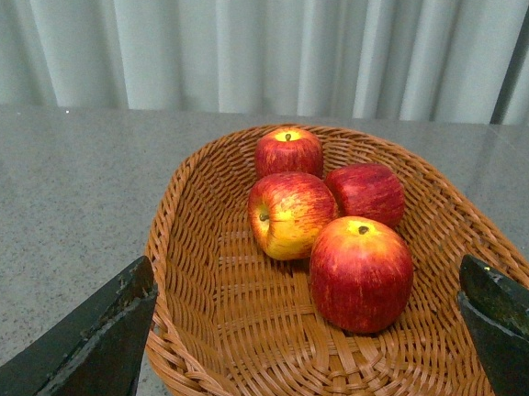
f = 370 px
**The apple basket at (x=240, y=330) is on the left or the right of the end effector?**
left

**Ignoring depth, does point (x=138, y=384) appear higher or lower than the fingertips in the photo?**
lower

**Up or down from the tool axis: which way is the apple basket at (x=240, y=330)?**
down

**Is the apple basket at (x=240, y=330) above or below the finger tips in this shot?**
below

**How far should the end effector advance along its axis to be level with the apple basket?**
0.08 m

